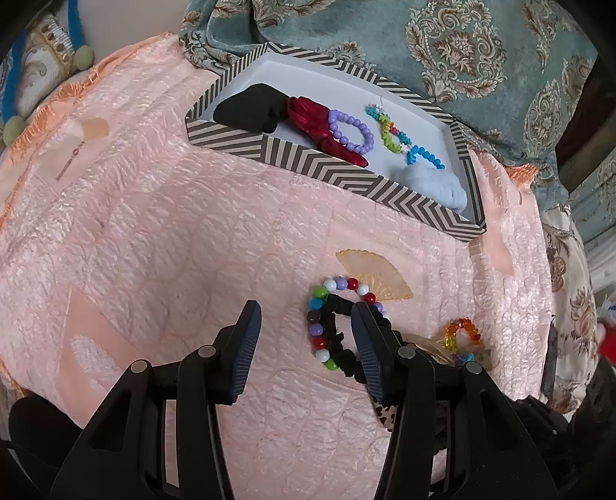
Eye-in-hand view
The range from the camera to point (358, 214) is 21 centimeters.
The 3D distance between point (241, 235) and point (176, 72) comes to 30 centimeters.
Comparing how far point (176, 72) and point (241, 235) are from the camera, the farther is point (176, 72).
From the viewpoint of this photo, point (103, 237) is 13 centimeters away.
